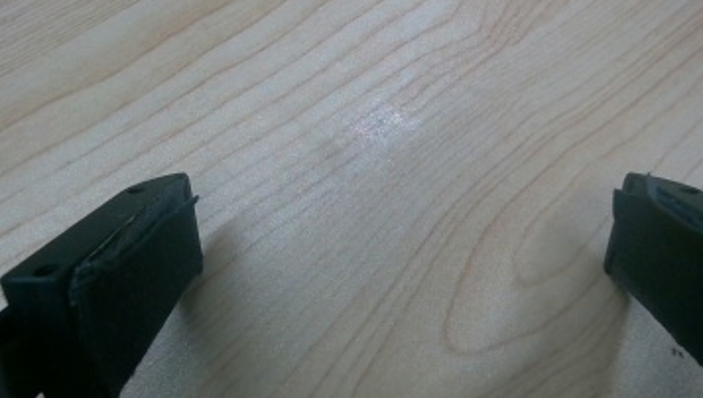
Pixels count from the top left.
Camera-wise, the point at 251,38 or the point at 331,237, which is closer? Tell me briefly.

The point at 331,237 is closest.

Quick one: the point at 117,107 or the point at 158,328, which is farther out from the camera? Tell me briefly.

The more distant is the point at 117,107.

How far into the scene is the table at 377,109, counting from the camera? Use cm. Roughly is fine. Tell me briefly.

Looks like 11 centimeters.

